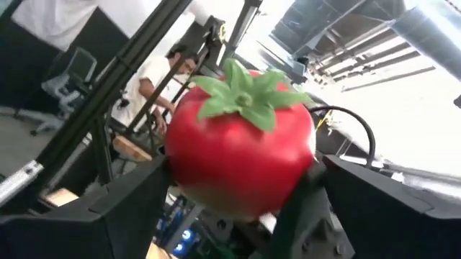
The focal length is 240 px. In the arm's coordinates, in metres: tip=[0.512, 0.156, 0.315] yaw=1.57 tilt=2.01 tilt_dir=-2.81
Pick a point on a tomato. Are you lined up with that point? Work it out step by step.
Tomato: at (241, 147)
Spot straight below the gripper: (222, 212)
Offset right in the image ~ -0.009 m (as if seen from straight overhead; perspective puts the point's pixel right of the landing spot)
Offset up in the image ~ -0.025 m (as if seen from straight overhead; perspective puts the point's pixel above the landing spot)
Image right, in the arm's axes = (cos(yaw), sin(yaw)) = (cos(1.57), sin(1.57)) = (0.001, 1.000)
Image up, in the arm's axes = (-sin(yaw), cos(yaw)) = (-1.000, 0.001)
Move = offset right * image right + offset up * image up = -0.009 * (0.001, 1.000) + (-0.025) * (-1.000, 0.001) = (0.025, -0.009) m
New position = tip + move = (0.512, 0.156) + (0.025, -0.009) = (0.537, 0.147) m
Distance to move = sqrt(0.025**2 + (-0.009)**2) = 0.027 m
Lined up (within 0.02 m)? 0.027 >= 0.02, so no
